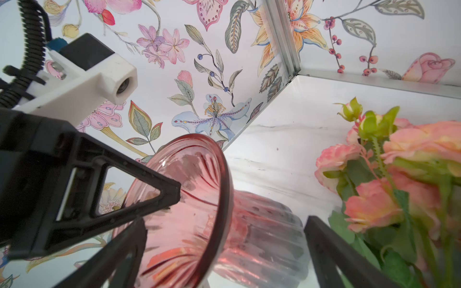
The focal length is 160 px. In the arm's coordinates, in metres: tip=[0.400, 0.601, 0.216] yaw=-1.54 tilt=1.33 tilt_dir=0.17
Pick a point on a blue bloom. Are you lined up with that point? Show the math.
Blue bloom: at (218, 121)
Where the gripper would land if lowered straight down: (301, 283)
Offset right in the image ~ -0.111 m
Offset up in the image ~ 0.345 m
Image right, in the arm's axes = (cos(yaw), sin(yaw)) = (cos(-1.54), sin(-1.54)) = (0.031, -1.000)
Image up, in the arm's axes = (-sin(yaw), cos(yaw)) = (1.000, 0.031)
Move = offset right * image right + offset up * image up = -0.111 * (0.031, -1.000) + 0.345 * (1.000, 0.031) = (0.342, 0.122) m
Target = tip + move = (0.400, 0.601) + (0.342, 0.122) = (0.742, 0.723) m
Length of the move = sqrt(0.342**2 + 0.122**2) = 0.363 m
Lined up (within 0.02 m)? 0.363 >= 0.02, so no
